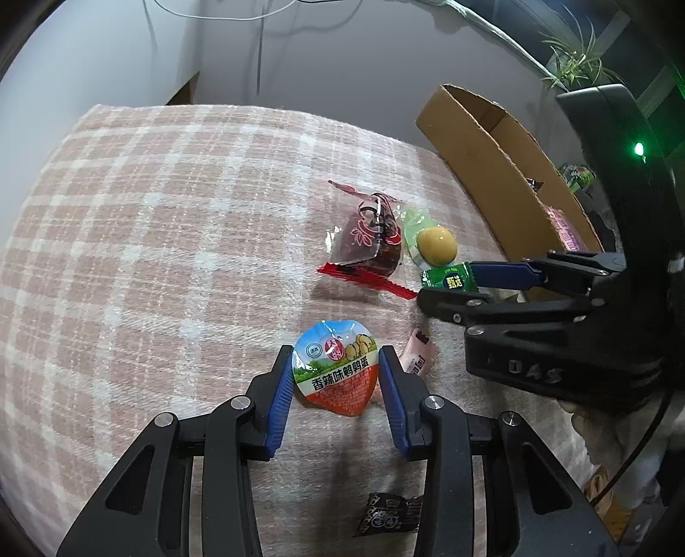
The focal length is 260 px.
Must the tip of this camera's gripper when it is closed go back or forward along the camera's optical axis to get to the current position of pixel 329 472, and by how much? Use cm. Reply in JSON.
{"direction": "back", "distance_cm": 2.5}

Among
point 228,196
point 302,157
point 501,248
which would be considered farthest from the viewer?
point 501,248

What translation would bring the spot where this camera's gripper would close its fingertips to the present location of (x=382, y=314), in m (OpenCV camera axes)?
(0.026, -0.018, 0.018)

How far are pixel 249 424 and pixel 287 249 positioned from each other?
98 millimetres

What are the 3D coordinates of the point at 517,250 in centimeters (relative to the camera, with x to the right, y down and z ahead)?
(15.9, -3.0, 19.3)

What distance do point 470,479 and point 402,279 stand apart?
4.94 inches

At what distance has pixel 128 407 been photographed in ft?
0.293

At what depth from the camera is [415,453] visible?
0.065 m

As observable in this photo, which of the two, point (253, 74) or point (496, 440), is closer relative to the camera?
point (496, 440)

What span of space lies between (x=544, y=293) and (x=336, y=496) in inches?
8.49

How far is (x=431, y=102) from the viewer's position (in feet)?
0.693

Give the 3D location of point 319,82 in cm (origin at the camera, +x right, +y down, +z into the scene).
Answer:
(-4.2, -46.3, 47.4)

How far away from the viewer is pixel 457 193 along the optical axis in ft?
0.699

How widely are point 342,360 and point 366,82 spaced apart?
0.616 m

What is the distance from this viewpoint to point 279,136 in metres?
0.178

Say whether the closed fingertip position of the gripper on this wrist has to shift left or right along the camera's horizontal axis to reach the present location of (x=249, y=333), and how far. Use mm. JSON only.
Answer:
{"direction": "left", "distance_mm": 43}

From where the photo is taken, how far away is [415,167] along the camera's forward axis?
0.684ft

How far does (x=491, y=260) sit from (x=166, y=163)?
26.4 cm

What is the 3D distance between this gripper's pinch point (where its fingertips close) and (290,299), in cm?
3.7

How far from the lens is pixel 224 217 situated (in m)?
0.143

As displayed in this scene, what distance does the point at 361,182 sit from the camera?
181 millimetres

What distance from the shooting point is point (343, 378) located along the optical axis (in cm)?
11.3

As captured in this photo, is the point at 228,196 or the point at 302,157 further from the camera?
the point at 302,157

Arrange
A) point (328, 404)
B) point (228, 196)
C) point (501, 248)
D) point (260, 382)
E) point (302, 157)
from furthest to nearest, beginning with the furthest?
1. point (501, 248)
2. point (302, 157)
3. point (228, 196)
4. point (328, 404)
5. point (260, 382)

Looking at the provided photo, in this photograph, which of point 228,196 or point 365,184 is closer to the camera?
point 228,196

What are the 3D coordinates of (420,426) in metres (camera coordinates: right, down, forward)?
(0.026, 0.044, 0.071)

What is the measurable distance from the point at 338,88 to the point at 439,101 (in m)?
0.408
